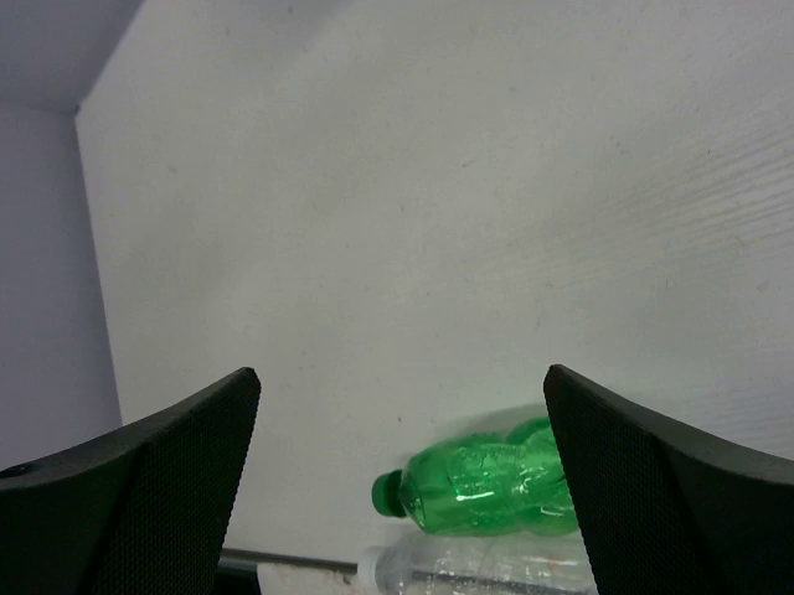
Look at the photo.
- Test item: indicate whether the green bottle at (484, 481) is located left or right of the gripper.
A. right
B. left
- A. right
- how much further forward from fingertips to the green bottle at (484, 481)
Measure in centimeters.
- 1.6cm
